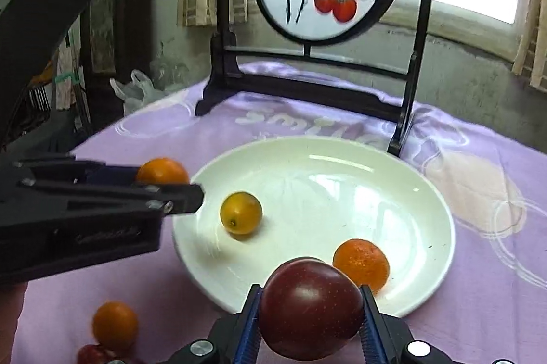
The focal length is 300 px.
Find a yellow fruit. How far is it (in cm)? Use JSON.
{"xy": [241, 208], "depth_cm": 24.4}
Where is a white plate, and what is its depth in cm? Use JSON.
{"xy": [324, 193], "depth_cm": 31.8}
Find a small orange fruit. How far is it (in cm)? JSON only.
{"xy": [161, 169], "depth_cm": 15.8}
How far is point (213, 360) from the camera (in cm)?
6.9
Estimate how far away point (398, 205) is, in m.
0.30
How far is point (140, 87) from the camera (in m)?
0.97
